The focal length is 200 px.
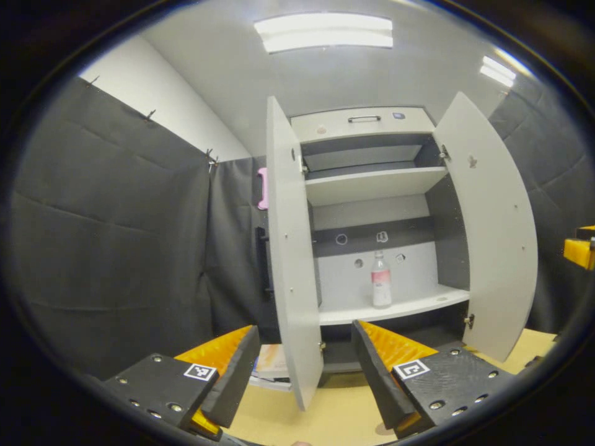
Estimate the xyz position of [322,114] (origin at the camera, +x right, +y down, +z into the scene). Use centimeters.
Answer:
(9.5, -47.6, 65.2)

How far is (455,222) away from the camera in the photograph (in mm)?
520

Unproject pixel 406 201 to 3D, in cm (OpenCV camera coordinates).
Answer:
(47.6, -10.7, 76.5)

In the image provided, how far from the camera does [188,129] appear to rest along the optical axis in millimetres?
1586

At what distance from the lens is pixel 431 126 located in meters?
0.521

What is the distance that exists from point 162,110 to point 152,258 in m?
1.519

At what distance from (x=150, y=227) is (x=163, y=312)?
1.527 ft

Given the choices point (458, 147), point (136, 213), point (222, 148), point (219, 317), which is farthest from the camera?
point (222, 148)

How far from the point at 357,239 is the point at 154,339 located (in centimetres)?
105.6

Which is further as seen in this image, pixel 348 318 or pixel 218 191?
pixel 218 191

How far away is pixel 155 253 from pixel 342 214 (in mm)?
893

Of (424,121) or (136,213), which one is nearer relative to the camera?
(424,121)

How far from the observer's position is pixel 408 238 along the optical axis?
73.4 cm

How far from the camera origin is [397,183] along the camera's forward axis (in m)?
0.636

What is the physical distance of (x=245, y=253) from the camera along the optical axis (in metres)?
1.084

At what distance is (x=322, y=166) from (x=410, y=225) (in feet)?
1.563

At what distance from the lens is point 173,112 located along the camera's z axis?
1339mm

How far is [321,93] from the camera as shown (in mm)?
1718

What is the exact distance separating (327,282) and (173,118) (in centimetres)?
201.6

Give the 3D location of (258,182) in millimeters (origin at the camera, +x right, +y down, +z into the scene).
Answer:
(-251, -299, 1243)

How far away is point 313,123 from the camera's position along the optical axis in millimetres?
653

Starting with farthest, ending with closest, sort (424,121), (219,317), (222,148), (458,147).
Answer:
(222,148), (219,317), (424,121), (458,147)

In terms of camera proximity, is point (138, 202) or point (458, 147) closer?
point (458, 147)
